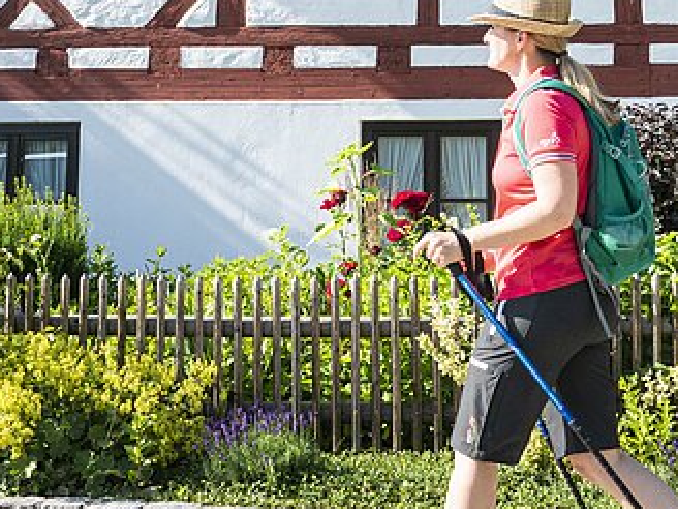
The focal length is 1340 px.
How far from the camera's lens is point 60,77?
38.1 ft

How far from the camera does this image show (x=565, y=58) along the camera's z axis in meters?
3.39

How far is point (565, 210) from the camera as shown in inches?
122

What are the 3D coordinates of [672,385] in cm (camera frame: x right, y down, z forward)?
(161, 63, 631)

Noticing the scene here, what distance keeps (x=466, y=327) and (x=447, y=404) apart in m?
0.58

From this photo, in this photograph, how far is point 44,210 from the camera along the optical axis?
9.11 meters

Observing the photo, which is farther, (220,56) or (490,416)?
(220,56)

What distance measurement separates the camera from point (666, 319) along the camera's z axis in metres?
6.69

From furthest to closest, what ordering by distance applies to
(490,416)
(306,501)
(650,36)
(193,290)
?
(650,36) → (193,290) → (306,501) → (490,416)

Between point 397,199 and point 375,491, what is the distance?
2008 mm

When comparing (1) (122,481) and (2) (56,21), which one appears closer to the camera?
(1) (122,481)

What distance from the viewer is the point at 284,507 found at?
19.1 ft

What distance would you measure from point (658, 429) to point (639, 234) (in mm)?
3123

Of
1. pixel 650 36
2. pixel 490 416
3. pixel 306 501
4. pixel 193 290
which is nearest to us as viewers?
pixel 490 416

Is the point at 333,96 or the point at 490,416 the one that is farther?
the point at 333,96

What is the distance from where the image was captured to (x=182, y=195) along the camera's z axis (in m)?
11.4

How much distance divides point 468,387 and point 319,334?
3.87 meters

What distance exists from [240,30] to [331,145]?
48.7 inches

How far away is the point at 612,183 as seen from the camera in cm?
329

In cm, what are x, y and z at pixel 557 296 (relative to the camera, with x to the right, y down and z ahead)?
(53, 10, 322)

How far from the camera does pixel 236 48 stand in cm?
1140

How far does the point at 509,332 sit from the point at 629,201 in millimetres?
460

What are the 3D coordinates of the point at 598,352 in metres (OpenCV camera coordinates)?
(0.67, 0.25, 3.38)
